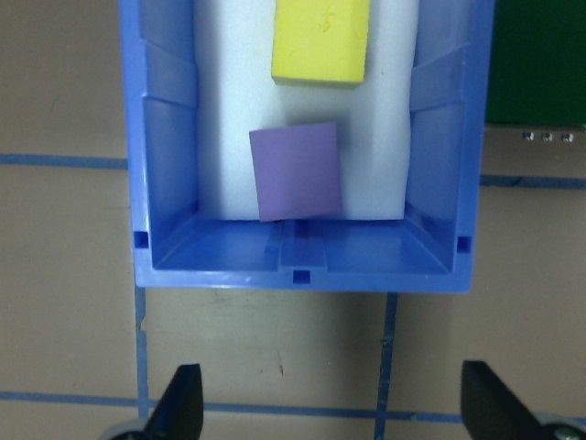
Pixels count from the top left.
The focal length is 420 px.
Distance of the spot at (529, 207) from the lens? 378 millimeters
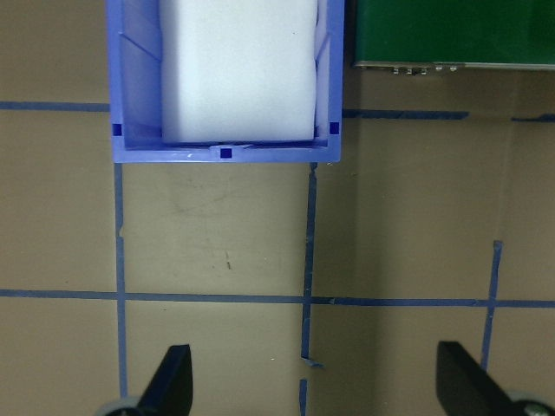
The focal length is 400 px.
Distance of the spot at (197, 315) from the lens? 520 millimeters
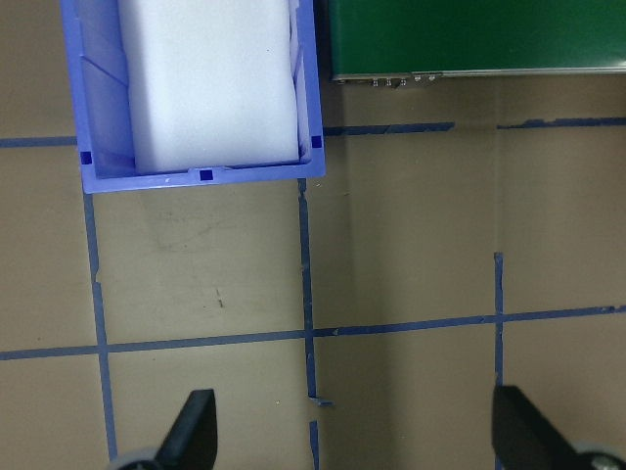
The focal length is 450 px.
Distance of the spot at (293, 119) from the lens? 481 millimeters
